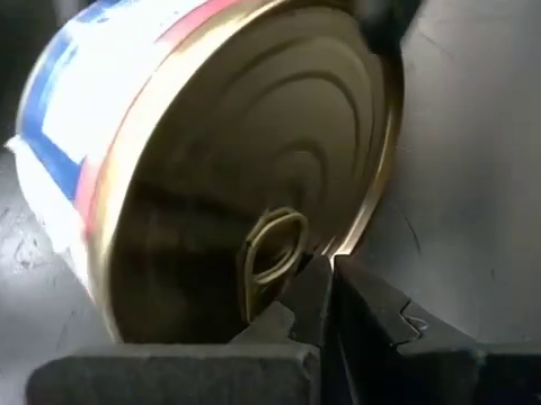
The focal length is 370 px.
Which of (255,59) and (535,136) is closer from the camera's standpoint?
(255,59)

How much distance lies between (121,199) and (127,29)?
3.4cm

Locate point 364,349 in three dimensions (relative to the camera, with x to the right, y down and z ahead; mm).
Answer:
(19, 29, 71)

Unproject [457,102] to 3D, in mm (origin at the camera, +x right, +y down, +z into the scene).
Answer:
(71, -38, 133)

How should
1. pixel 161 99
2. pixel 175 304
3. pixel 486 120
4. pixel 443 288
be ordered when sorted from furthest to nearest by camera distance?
1. pixel 486 120
2. pixel 443 288
3. pixel 175 304
4. pixel 161 99

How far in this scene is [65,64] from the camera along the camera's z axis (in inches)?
3.12

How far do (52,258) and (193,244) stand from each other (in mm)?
93

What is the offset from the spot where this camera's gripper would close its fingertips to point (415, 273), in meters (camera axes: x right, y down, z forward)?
(0.026, 0.002, 0.001)

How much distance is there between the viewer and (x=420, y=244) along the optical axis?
0.113 metres

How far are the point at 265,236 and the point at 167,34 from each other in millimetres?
52

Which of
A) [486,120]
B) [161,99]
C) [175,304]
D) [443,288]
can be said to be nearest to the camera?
[161,99]

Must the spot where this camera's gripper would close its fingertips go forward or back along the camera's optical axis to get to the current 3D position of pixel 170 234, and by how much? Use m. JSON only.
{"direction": "back", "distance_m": 0.031}

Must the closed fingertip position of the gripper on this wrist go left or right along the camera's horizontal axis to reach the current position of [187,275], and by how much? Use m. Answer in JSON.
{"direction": "left", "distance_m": 0.037}

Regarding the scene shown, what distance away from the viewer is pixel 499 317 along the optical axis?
0.320ft

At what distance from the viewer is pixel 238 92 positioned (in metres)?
0.073

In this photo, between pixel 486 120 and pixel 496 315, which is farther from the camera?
pixel 486 120

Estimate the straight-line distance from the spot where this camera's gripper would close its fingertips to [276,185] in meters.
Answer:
0.033

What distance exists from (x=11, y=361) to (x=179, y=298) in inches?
3.45

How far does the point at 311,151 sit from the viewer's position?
0.096m

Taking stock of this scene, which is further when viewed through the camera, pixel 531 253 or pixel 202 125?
pixel 531 253

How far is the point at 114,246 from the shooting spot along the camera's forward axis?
0.069m

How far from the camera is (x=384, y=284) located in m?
0.081

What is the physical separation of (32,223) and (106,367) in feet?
0.483

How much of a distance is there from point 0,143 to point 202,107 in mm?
167

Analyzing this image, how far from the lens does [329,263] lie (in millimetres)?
96

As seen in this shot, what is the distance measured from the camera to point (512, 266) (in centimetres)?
10.3

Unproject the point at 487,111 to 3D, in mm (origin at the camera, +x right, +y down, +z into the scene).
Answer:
(80, -33, 128)
